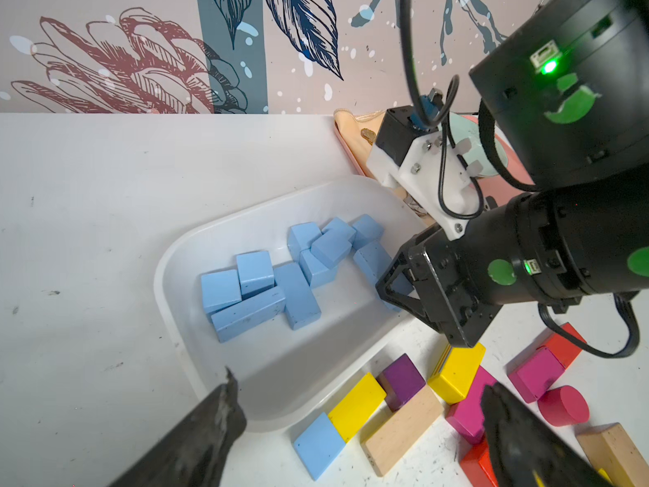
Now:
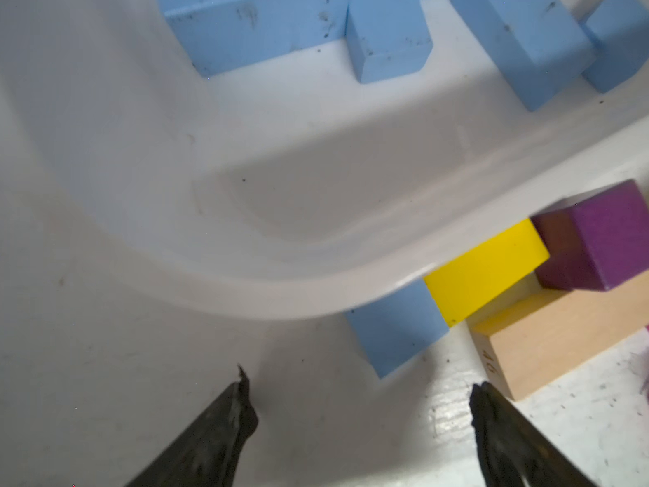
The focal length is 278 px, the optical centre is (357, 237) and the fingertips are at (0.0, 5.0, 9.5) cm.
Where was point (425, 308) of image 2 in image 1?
[331, 433]
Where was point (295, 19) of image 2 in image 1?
[264, 314]
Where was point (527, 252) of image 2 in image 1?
[377, 395]
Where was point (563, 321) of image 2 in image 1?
[398, 426]
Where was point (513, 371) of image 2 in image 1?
[379, 459]
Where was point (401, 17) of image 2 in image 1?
[307, 305]
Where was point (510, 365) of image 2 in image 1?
[377, 456]
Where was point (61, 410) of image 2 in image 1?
out of view
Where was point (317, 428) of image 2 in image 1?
out of view
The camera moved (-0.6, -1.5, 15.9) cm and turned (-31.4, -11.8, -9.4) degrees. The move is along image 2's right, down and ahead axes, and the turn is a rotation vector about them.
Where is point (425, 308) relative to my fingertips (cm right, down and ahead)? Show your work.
Match in image 1: (331, 433)
Lens distortion: small, but non-square pixels can throw off triangulation
Depth ≈ 10.0 cm
Right of the camera ≈ 2.4 cm
Down from the camera ≈ 2.4 cm
From the fingertips = (right, down, depth) - fingertips = (2.4, 2.4, 10.0) - (0.0, 5.0, 9.5) = (2.4, -2.6, 0.5) cm
Would the fingertips close on that exact spot? no
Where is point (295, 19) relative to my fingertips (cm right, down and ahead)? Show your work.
Match in image 1: (264, 314)
Lens distortion: small, but non-square pixels can throw off triangulation
Depth ≈ 10.0 cm
Right of the camera ≈ -2.2 cm
Down from the camera ≈ -7.4 cm
From the fingertips = (right, down, depth) - fingertips = (-2.2, -7.4, 10.0) - (0.0, 5.0, 9.5) = (-2.2, -12.4, 0.5) cm
Would the fingertips close on that exact spot? no
